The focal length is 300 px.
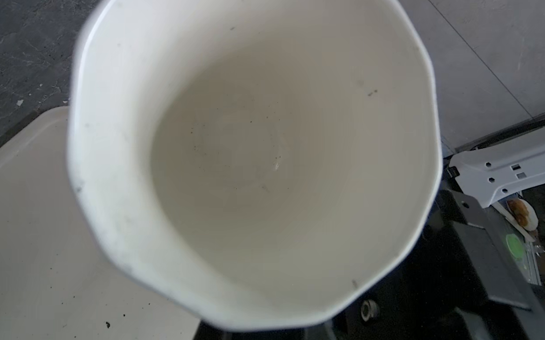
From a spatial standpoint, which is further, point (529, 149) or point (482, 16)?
point (482, 16)

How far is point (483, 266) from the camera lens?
103 millimetres

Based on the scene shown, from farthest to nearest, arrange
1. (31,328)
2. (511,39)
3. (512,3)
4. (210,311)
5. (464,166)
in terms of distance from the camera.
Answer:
(511,39), (512,3), (464,166), (31,328), (210,311)

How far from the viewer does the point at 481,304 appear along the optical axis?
98 mm

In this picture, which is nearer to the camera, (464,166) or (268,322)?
(268,322)

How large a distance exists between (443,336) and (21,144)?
34.3 centimetres

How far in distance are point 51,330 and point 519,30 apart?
31.48 inches

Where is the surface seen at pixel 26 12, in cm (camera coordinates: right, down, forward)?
(-27.8, -16.6, 30.5)

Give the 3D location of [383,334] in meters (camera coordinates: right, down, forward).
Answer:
(0.037, 0.051, 0.111)

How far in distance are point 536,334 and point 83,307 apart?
12.11 inches

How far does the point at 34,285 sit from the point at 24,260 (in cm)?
2.1

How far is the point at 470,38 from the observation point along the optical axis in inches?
22.86

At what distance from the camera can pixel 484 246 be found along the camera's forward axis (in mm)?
110

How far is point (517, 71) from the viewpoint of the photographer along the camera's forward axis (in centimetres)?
59.7

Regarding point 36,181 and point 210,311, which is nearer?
point 210,311

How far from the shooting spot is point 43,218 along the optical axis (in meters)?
0.27

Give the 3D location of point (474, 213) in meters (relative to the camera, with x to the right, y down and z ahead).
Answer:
(0.078, 0.015, 0.121)

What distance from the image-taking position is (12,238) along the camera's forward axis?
25.8cm

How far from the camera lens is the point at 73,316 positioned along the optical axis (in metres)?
0.27

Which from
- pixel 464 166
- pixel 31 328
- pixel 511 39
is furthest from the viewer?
pixel 511 39

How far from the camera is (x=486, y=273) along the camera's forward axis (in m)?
0.10

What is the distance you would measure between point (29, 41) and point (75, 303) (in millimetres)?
257

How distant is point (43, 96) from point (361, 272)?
1.171ft
